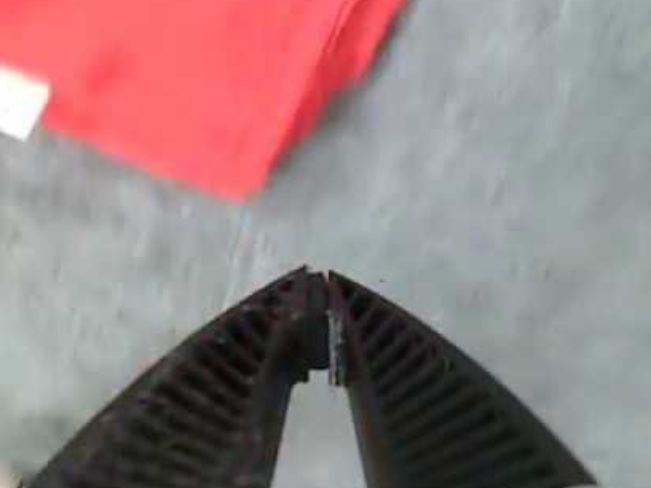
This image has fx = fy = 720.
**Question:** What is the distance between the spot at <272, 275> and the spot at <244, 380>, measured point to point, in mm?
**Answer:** around 165 millimetres

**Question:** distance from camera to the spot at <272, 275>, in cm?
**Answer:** around 26.9 centimetres

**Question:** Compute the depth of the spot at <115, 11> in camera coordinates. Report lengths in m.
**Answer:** around 0.236 metres

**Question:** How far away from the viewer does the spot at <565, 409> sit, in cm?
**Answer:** around 29.6 centimetres

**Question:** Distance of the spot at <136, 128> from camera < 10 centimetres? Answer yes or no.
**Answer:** no

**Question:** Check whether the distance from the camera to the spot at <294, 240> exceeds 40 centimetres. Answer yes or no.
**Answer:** no

